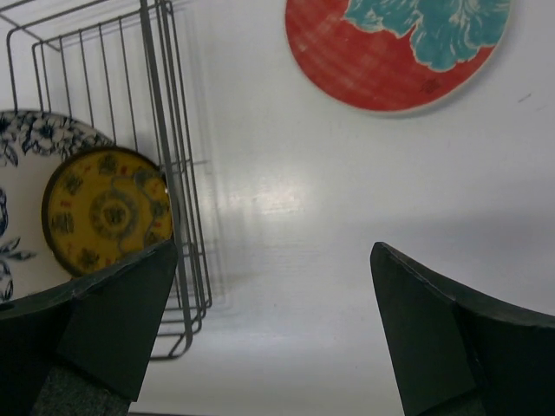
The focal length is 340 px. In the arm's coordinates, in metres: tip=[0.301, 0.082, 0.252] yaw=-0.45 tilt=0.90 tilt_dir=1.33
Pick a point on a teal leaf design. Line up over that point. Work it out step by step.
Teal leaf design: at (440, 39)
Going straight down, the gripper lands at: (335, 224)
Gap right in the image ≈ 0.105 m
Gap up in the image ≈ 0.184 m
Image right, in the arm's axes = (cos(yaw), sin(yaw)) = (cos(-0.45), sin(-0.45)) = (0.900, -0.435)
Image up, in the arm's axes = (-sin(yaw), cos(yaw)) = (0.435, 0.900)
Move = gap right · image right + gap up · image up = 0.105 · (0.900, -0.435) + 0.184 · (0.435, 0.900) = (0.175, 0.120) m
Goal = tip + move = (0.301, 0.082) + (0.175, 0.120) = (0.476, 0.202) m
Distance to move = √(0.175² + 0.120²) = 0.212 m
Already lined up (within 0.02 m)? 0.212 ≥ 0.02, so no
